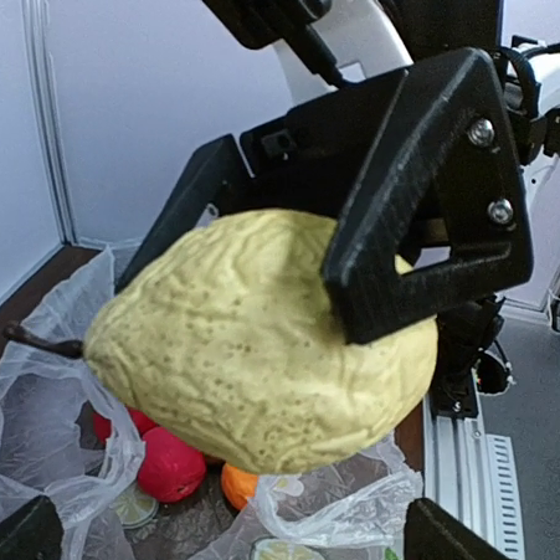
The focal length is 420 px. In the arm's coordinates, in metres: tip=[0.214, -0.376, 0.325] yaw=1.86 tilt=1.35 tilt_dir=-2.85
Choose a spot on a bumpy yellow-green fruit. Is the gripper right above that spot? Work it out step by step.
Bumpy yellow-green fruit: pixel (221, 342)
Spot straight below the gripper: (232, 528)
Gap right in the picture ≈ -0.002 m
Gap up in the picture ≈ 0.015 m
Picture right, in the arm's axes = (cos(yaw), sin(yaw)) = (cos(1.86), sin(1.86)) = (-0.285, 0.958)
Picture up, in the arm's axes = (-sin(yaw), cos(yaw)) = (-0.958, -0.285)
Move = gap right * picture right + gap up * picture up = -0.002 * (-0.285, 0.958) + 0.015 * (-0.958, -0.285) = (-0.014, -0.006) m
Target = tip + move = (0.214, -0.376) + (-0.014, -0.006) = (0.200, -0.382) m
Length of the move = sqrt((-0.014)^2 + (-0.006)^2) = 0.015 m
Lined up (within 0.02 m)? 0.015 < 0.02, so yes
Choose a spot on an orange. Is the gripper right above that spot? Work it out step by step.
Orange: pixel (237, 483)
Spot straight below the gripper: (232, 528)
Gap right in the picture ≈ 0.001 m
Gap up in the picture ≈ 0.157 m
Picture right, in the arm's axes = (cos(yaw), sin(yaw)) = (cos(1.86), sin(1.86)) = (-0.285, 0.958)
Picture up, in the arm's axes = (-sin(yaw), cos(yaw)) = (-0.958, -0.285)
Move = gap right * picture right + gap up * picture up = 0.001 * (-0.285, 0.958) + 0.157 * (-0.958, -0.285) = (-0.151, -0.044) m
Target = tip + move = (0.214, -0.376) + (-0.151, -0.044) = (0.063, -0.420) m
Length of the move = sqrt((-0.151)^2 + (-0.044)^2) = 0.157 m
Lined up (within 0.02 m)? 0.157 >= 0.02, so no
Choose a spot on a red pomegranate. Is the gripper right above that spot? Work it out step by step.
Red pomegranate: pixel (171, 472)
Spot straight below the gripper: (232, 528)
Gap right in the picture ≈ -0.062 m
Gap up in the picture ≈ 0.164 m
Picture right, in the arm's axes = (cos(yaw), sin(yaw)) = (cos(1.86), sin(1.86)) = (-0.285, 0.958)
Picture up, in the arm's axes = (-sin(yaw), cos(yaw)) = (-0.958, -0.285)
Move = gap right * picture right + gap up * picture up = -0.062 * (-0.285, 0.958) + 0.164 * (-0.958, -0.285) = (-0.139, -0.106) m
Target = tip + move = (0.214, -0.376) + (-0.139, -0.106) = (0.075, -0.482) m
Length of the move = sqrt((-0.139)^2 + (-0.106)^2) = 0.175 m
Lined up (within 0.02 m)? 0.175 >= 0.02, so no
